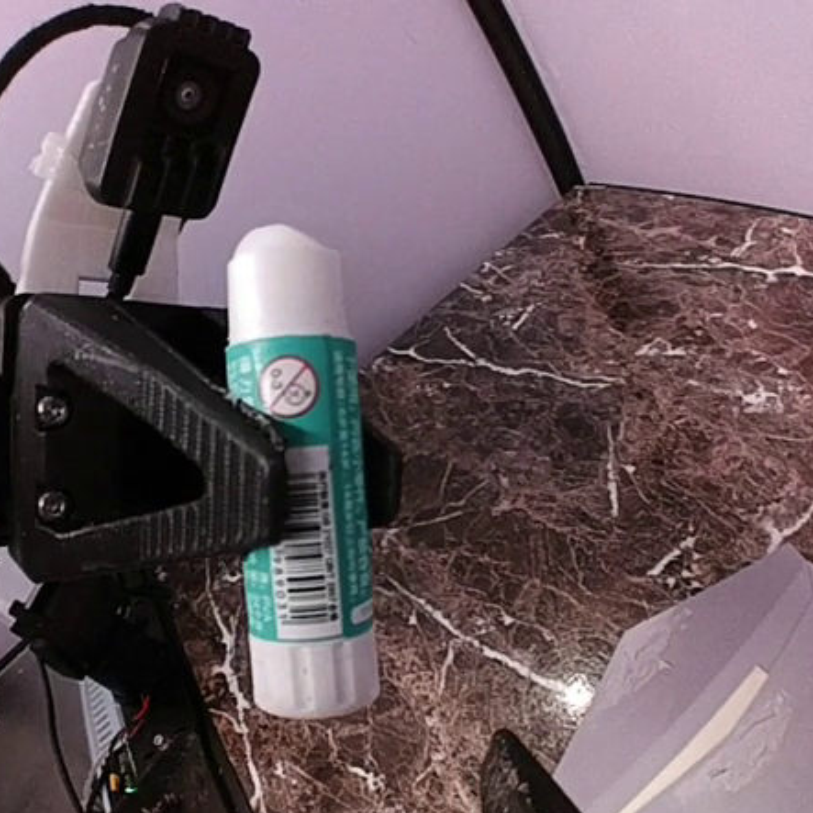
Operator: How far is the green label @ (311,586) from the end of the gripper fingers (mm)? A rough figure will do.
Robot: 30
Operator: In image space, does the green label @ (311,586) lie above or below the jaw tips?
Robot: above
